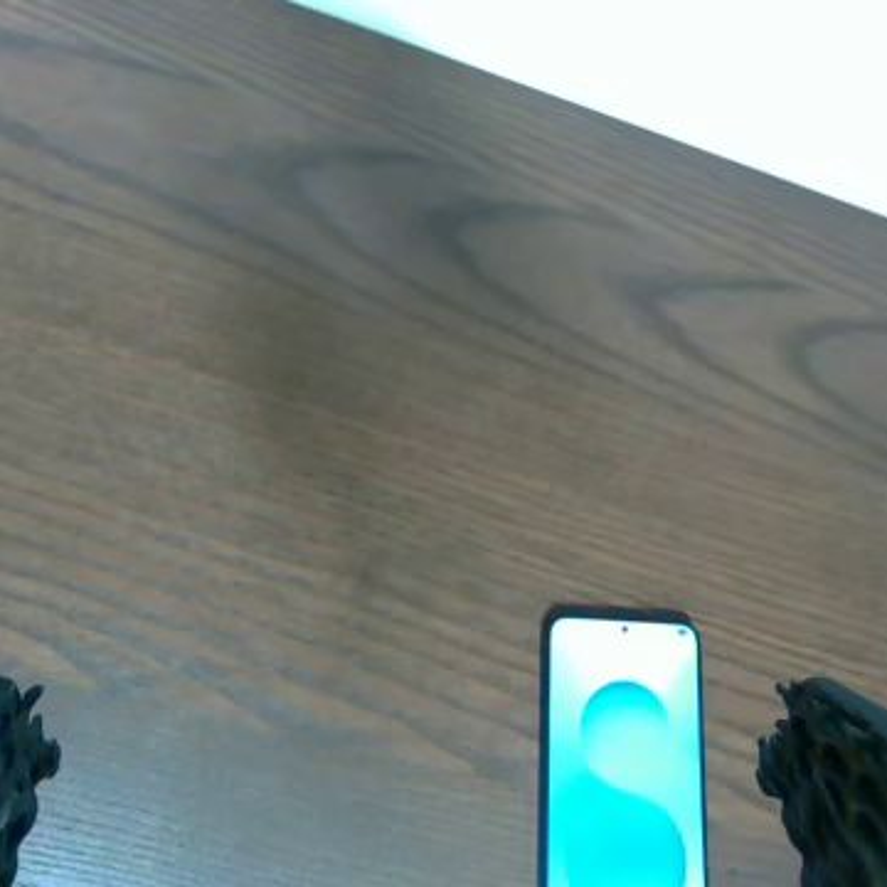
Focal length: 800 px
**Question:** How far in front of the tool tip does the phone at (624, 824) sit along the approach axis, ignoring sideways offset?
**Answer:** 16.7 centimetres

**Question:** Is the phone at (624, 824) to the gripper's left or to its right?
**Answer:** right

